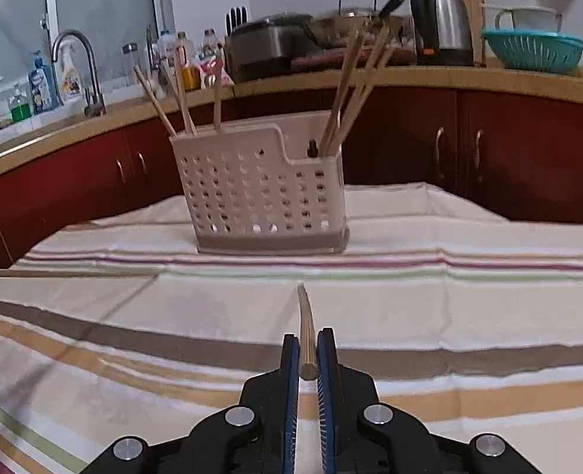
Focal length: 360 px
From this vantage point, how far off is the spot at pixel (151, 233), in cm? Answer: Looks like 52.6 centimetres.
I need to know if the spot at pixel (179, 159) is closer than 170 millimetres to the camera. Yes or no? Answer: No.
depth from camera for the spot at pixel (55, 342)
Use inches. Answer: Looks like 12.1 inches.
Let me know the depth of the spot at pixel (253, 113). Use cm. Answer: 106.4 centimetres, roughly.
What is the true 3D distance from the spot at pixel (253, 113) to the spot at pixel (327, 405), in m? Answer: About 1.073 metres.
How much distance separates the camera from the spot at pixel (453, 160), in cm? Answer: The spot at pixel (453, 160) sits about 65.6 centimetres away.
